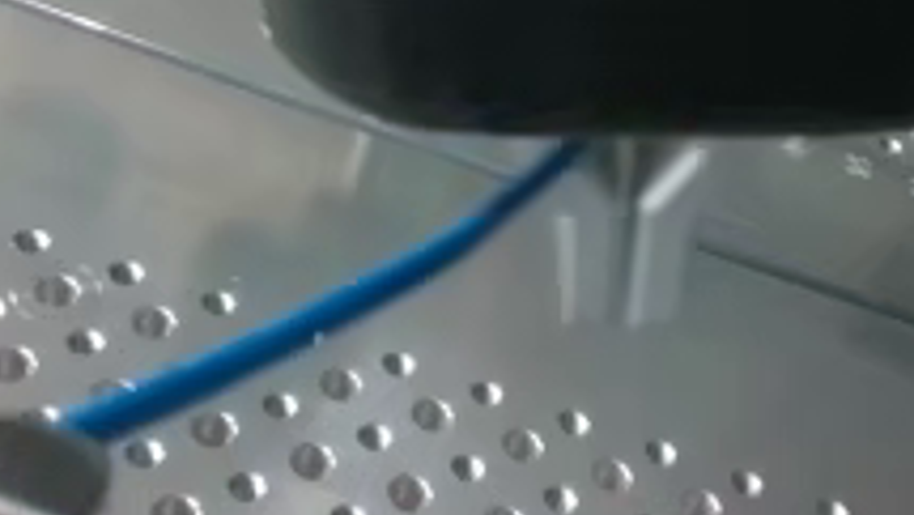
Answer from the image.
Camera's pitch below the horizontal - 46°
